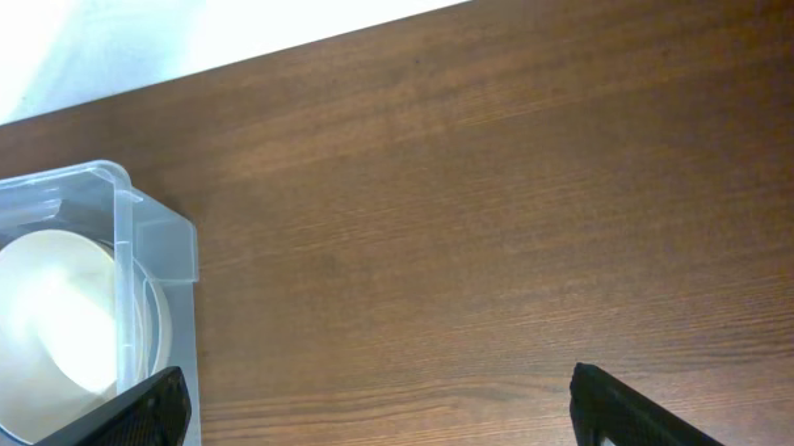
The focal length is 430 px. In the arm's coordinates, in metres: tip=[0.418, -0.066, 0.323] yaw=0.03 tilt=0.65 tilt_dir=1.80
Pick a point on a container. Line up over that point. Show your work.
Container: pixel (80, 198)
Where the gripper would land: (421, 341)
Gap right in the image ≈ -0.311 m
Gap up in the image ≈ 0.127 m
Image right, in the arm's axes = (cos(yaw), sin(yaw)) = (cos(0.03), sin(0.03)) = (1.000, 0.030)
Image up, in the arm's axes = (-sin(yaw), cos(yaw)) = (-0.030, 1.000)
Move = gap right × image right + gap up × image up = -0.311 × (1.000, 0.030) + 0.127 × (-0.030, 1.000) = (-0.315, 0.118) m
Goal = tip + move = (0.418, -0.066) + (-0.315, 0.118) = (0.103, 0.052) m
Distance to move = √((-0.315)² + 0.118²) = 0.336 m
Lined up before moving (within 0.02 m)? 0.336 ≥ 0.02, so no
